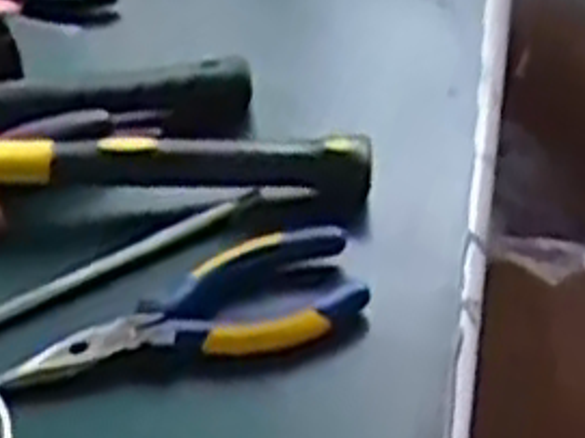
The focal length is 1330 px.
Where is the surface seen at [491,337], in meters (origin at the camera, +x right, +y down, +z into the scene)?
(0.165, 0.099, 1.122)

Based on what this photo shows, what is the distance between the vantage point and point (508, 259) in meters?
1.053

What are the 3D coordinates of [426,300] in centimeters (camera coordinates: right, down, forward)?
(5.4, 3.3, 54.7)

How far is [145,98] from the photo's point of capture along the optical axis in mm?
632

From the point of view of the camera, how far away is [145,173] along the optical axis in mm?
598

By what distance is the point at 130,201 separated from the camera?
59.9 centimetres

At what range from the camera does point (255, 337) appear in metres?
0.526

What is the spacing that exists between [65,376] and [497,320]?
653 millimetres

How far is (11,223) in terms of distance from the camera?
590mm

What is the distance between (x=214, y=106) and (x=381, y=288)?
0.140 m

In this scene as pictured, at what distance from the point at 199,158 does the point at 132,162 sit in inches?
1.21

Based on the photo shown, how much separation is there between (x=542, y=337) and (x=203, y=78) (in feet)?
1.813

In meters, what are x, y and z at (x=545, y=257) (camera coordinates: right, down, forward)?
(0.196, 0.030, 1.051)

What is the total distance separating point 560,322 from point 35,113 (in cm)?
57.6

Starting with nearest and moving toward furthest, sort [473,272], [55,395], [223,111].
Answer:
1. [55,395]
2. [473,272]
3. [223,111]

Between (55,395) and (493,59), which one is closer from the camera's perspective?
(55,395)

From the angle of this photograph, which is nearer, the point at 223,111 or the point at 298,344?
the point at 298,344

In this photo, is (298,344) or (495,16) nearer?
(298,344)

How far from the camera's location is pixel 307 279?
56.4cm

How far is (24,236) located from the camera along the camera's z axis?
23.36 inches

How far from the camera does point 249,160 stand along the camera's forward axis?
59.3 centimetres

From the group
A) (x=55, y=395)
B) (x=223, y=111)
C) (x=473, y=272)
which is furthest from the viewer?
(x=223, y=111)

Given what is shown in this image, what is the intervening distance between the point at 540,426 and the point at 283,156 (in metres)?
0.651
